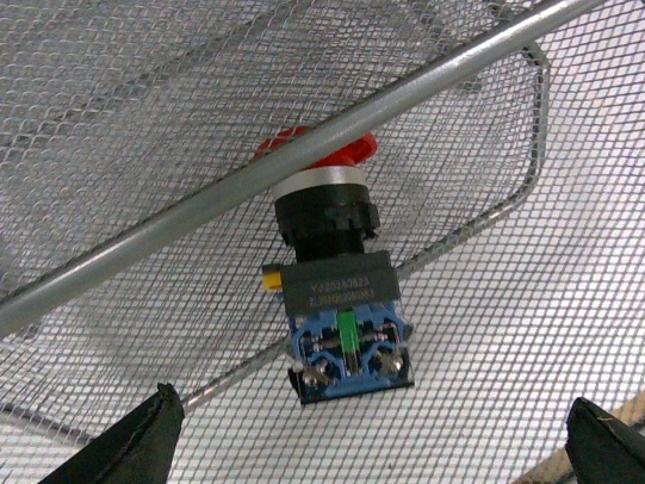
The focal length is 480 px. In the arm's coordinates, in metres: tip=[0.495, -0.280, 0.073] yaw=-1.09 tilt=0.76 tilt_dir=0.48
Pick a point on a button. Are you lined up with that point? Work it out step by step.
Button: at (341, 311)
Spot straight below the gripper: (352, 397)
Gap right in the image ≈ -0.004 m
Gap up in the image ≈ 0.023 m
Image right, in the arm's axes = (cos(yaw), sin(yaw)) = (cos(-1.09), sin(-1.09)) = (0.462, -0.887)
Image up, in the arm's axes = (-sin(yaw), cos(yaw)) = (0.887, 0.462)
Move = gap right * image right + gap up * image up = -0.004 * (0.462, -0.887) + 0.023 * (0.887, 0.462) = (0.019, 0.014) m
New position = tip + move = (0.495, -0.280) + (0.019, 0.014) = (0.514, -0.266) m
Distance to move = sqrt(0.019^2 + 0.014^2) = 0.024 m
Lined up (within 0.02 m)? 0.024 >= 0.02, so no
